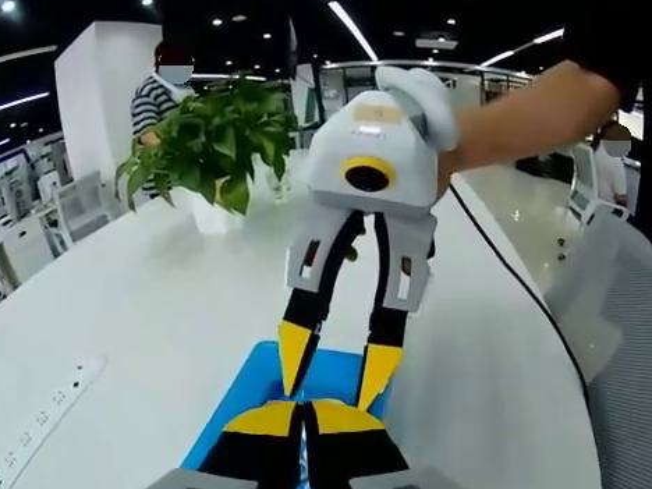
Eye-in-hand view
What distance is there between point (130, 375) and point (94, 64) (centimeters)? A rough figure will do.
331
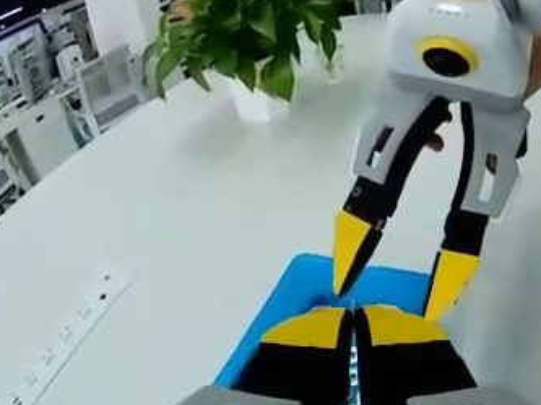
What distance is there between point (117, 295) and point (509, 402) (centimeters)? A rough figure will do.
42
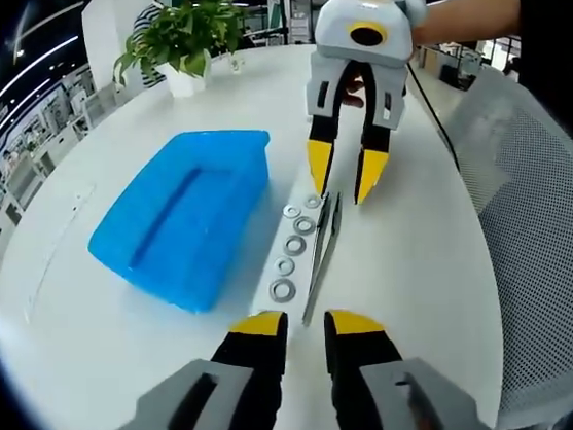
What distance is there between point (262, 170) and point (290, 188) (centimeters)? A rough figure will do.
3
